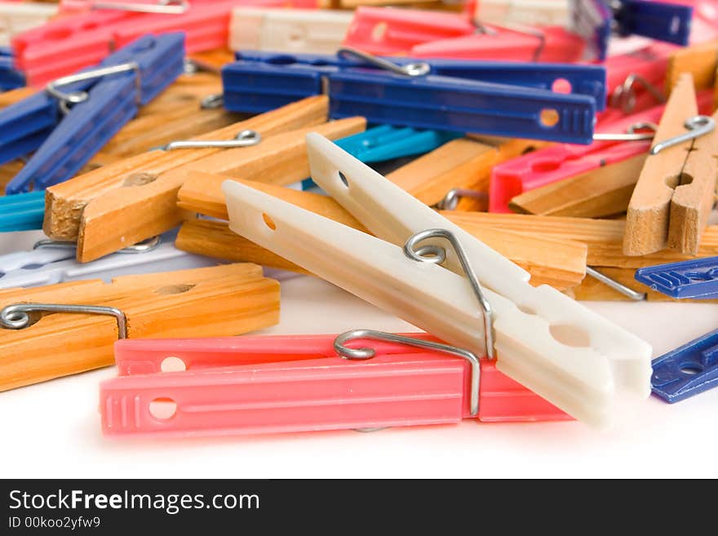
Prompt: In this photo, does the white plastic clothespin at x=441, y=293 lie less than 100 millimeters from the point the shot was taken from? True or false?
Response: false

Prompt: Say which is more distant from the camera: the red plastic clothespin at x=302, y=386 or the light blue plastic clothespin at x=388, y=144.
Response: light blue plastic clothespin

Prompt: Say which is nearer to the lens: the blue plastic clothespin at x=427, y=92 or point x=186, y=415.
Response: point x=186, y=415

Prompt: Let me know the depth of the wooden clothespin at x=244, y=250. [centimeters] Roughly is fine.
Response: 25

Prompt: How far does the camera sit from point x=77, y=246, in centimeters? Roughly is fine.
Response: 25

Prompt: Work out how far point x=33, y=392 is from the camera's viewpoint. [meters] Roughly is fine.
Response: 0.23

